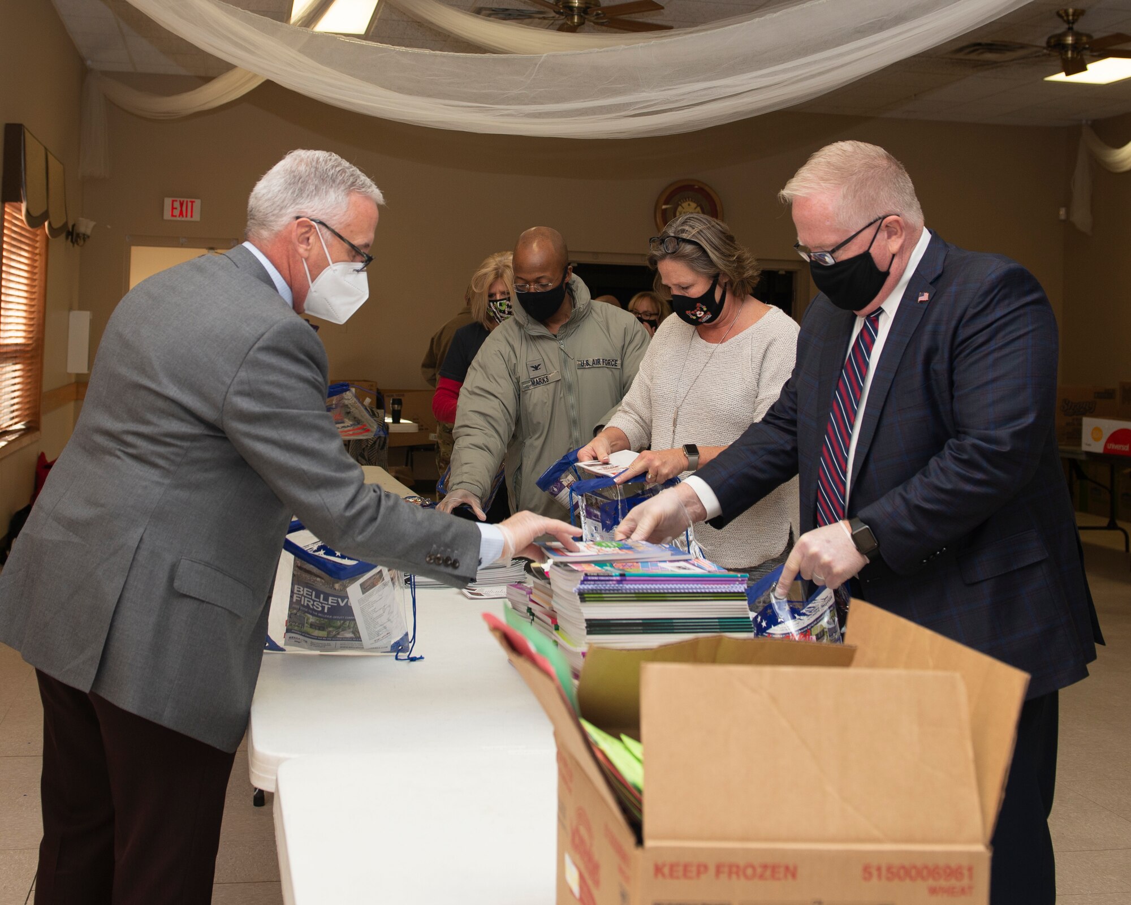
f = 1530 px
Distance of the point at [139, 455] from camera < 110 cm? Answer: no
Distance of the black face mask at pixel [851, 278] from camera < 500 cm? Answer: yes
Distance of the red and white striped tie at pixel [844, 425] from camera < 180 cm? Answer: no
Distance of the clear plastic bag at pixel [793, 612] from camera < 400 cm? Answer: yes
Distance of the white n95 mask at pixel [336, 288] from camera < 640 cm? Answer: yes
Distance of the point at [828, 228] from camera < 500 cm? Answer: yes
